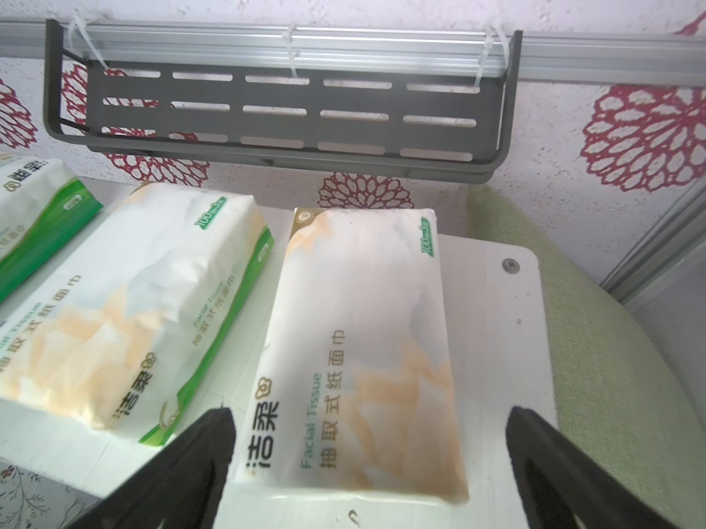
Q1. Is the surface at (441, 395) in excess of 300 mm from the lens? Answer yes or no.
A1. no

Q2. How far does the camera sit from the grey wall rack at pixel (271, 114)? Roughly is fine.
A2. It's about 333 mm away.

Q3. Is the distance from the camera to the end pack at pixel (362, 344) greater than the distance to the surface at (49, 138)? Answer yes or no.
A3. no

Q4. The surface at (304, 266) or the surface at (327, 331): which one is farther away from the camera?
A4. The surface at (304, 266) is more distant.

